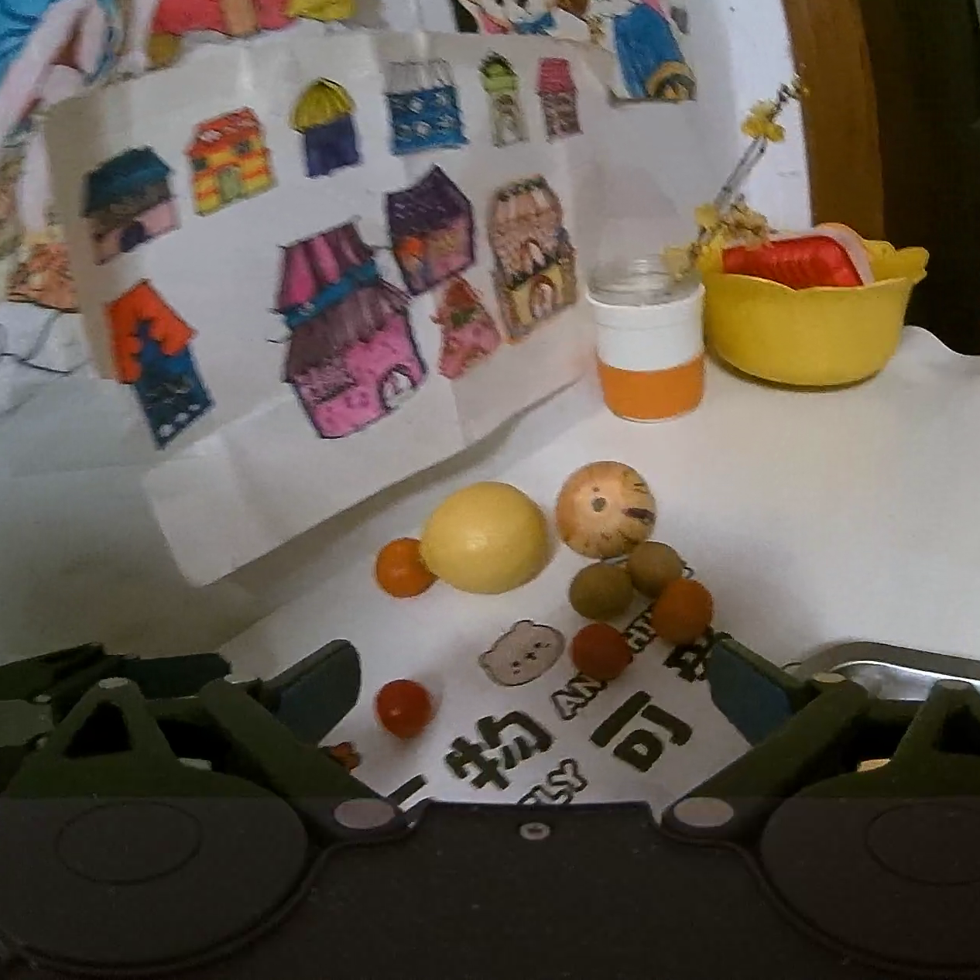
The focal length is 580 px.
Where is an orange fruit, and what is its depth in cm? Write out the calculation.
Pixel: (402, 576)
Edges: (389, 542), (413, 596)
Apparent size = sqrt((413 - 389)^2 + (596 - 542)^2) = 59 px
Physical size ≈ 3.2 cm
Distance from the camera = focal length * physical size / apparent size = 580 * 3.2 / 59 = 31.5 cm
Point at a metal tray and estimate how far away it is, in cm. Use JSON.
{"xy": [900, 677], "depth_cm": 19.8}
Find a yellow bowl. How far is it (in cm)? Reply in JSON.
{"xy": [784, 335], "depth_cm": 37.4}
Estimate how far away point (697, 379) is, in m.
0.41
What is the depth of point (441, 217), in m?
0.30
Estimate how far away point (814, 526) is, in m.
0.30
